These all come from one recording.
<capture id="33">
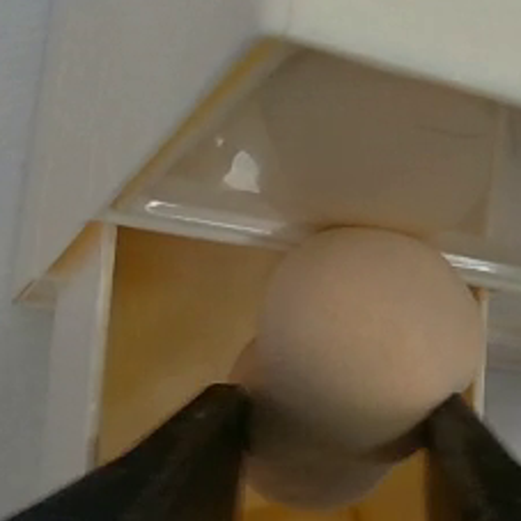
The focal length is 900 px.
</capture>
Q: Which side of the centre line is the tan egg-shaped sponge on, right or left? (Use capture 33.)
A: Right
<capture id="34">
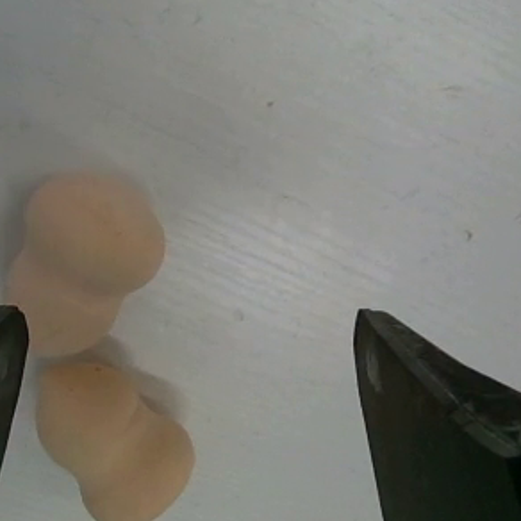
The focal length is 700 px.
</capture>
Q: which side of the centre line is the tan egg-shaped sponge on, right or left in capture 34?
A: Left
